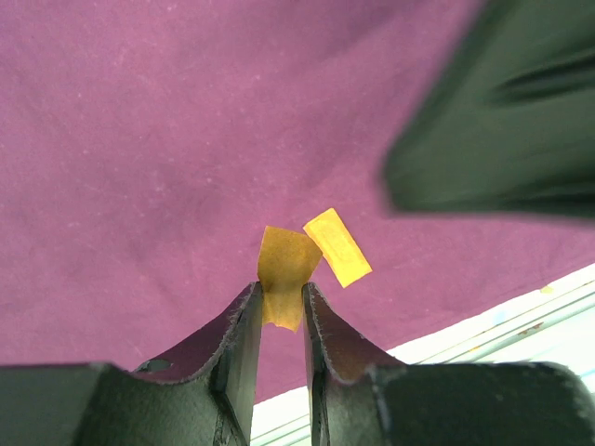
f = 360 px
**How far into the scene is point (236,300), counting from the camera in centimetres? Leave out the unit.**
12

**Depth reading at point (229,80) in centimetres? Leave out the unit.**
20

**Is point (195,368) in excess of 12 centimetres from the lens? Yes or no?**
no

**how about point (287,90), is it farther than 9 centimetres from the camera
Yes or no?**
yes

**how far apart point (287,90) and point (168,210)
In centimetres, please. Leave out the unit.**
10

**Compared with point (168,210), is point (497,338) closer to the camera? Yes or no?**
no

